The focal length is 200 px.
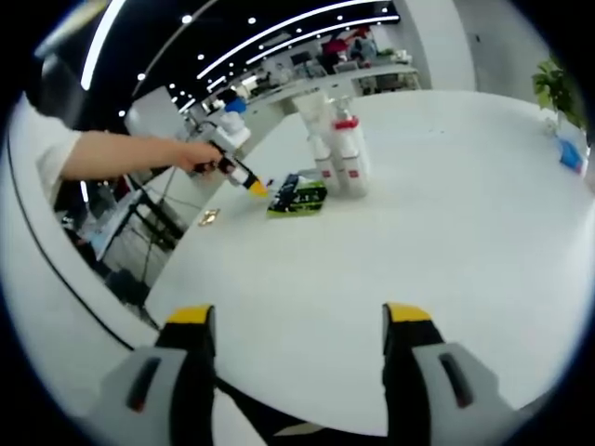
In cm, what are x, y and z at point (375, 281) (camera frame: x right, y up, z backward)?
(9.3, -7.4, -21.7)

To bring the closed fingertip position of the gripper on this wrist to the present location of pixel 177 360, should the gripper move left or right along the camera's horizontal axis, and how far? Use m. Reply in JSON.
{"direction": "left", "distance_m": 0.059}

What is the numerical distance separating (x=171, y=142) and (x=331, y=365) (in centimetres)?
43.9

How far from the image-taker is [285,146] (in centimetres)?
64.9

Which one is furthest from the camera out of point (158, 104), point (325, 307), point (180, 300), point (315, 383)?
point (158, 104)

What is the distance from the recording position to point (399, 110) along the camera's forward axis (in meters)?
0.55

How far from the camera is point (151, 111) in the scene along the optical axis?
2.81 meters

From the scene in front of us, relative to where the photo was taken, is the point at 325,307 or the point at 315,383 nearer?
the point at 315,383

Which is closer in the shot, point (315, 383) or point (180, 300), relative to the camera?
point (315, 383)

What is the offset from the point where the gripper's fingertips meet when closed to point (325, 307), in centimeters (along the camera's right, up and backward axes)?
(2.1, -5.0, -9.2)

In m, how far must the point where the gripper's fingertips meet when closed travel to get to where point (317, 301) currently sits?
0.11

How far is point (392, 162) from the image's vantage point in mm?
362

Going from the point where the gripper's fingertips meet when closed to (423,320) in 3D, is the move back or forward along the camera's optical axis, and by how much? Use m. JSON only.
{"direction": "back", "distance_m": 0.054}

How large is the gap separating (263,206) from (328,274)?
0.786 ft

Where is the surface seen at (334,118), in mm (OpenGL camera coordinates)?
(57, 165, -279)

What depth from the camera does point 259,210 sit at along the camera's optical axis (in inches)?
16.71

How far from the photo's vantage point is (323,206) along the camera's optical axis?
349 mm

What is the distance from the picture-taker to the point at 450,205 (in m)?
0.23

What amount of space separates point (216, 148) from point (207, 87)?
541.9cm

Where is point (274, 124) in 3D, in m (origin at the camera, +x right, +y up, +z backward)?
(-0.340, 1.358, -2.477)

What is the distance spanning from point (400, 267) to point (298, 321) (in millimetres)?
143

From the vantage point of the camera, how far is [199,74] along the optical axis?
140.26 inches

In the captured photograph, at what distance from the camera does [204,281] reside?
335 millimetres

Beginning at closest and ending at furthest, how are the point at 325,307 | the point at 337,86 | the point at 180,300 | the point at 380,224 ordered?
1. the point at 325,307
2. the point at 380,224
3. the point at 180,300
4. the point at 337,86

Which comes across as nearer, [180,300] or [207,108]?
[180,300]

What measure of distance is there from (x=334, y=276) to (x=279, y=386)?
15.9 cm

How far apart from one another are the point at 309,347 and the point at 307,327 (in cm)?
2.6
